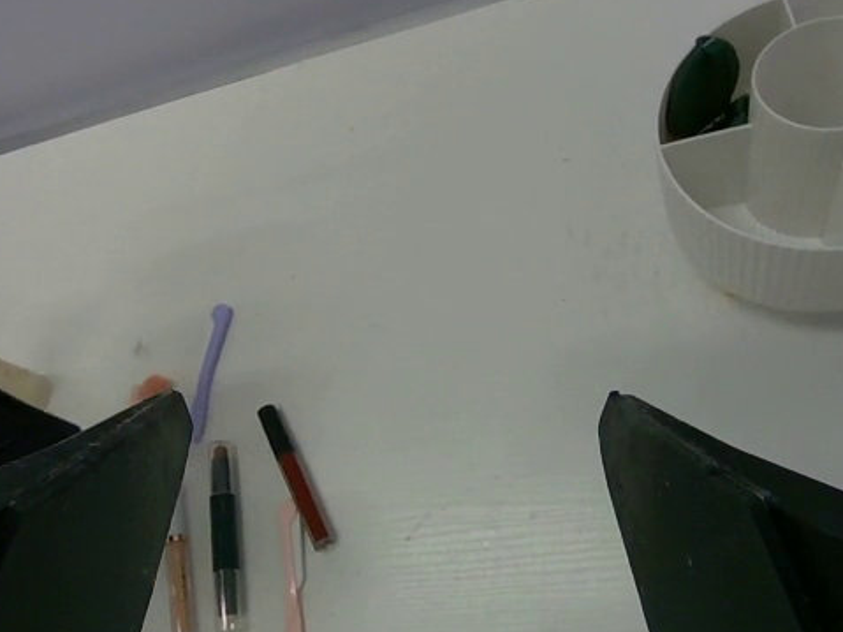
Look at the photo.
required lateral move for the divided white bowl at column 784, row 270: Right
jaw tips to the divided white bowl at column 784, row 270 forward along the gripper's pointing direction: 0.139 metres
